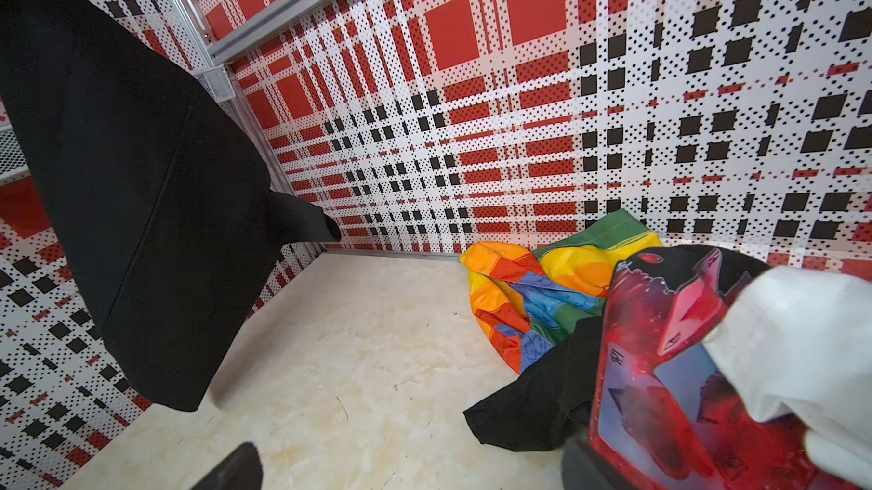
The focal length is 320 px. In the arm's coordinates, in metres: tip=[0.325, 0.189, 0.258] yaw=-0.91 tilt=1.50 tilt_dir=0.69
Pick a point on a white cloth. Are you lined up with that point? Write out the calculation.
White cloth: at (790, 343)
Where the gripper would land, going straight down: below the picture
Error right in the picture ≈ 0.178 m
Error up in the picture ≈ 0.068 m
Picture right, in the arm's axes = (cos(yaw), sin(yaw)) = (cos(-0.91), sin(-0.91)) = (0.614, -0.790)
Picture up, in the arm's axes = (-sin(yaw), cos(yaw)) = (0.790, 0.614)
Move = error right × picture right + error up × picture up = 0.178 × (0.614, -0.790) + 0.068 × (0.790, 0.614) = (0.163, -0.099) m
New position = tip + move = (0.325, 0.189) + (0.163, -0.099) = (0.488, 0.090) m
Length of the move = √(0.163² + (-0.099)²) = 0.191 m
Lined up (within 0.02 m)? 0.191 ≥ 0.02, so no
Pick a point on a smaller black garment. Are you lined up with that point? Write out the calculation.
Smaller black garment: at (536, 412)
Where the gripper would land, going straight down: below the picture
Error right in the picture ≈ 0.068 m
Error up in the picture ≈ 0.165 m
Picture right, in the arm's axes = (cos(yaw), sin(yaw)) = (cos(-0.91), sin(-0.91)) = (0.614, -0.790)
Picture up, in the arm's axes = (-sin(yaw), cos(yaw)) = (0.790, 0.614)
Move = error right × picture right + error up × picture up = 0.068 × (0.614, -0.790) + 0.165 × (0.790, 0.614) = (0.172, 0.048) m
New position = tip + move = (0.325, 0.189) + (0.172, 0.048) = (0.497, 0.237) m
Length of the move = √(0.172² + 0.048²) = 0.179 m
Lined up (within 0.02 m)? 0.179 ≥ 0.02, so no
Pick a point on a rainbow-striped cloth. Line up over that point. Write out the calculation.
Rainbow-striped cloth: at (536, 290)
Where the gripper would land, going straight down: below the picture
Error right in the picture ≈ 0.123 m
Error up in the picture ≈ 0.329 m
Picture right, in the arm's axes = (cos(yaw), sin(yaw)) = (cos(-0.91), sin(-0.91)) = (0.614, -0.790)
Picture up, in the arm's axes = (-sin(yaw), cos(yaw)) = (0.790, 0.614)
Move = error right × picture right + error up × picture up = 0.123 × (0.614, -0.790) + 0.329 × (0.790, 0.614) = (0.335, 0.105) m
New position = tip + move = (0.325, 0.189) + (0.335, 0.105) = (0.660, 0.294) m
Length of the move = √(0.335² + 0.105²) = 0.351 m
Lined up before moving (within 0.02 m)? 0.351 ≥ 0.02, so no
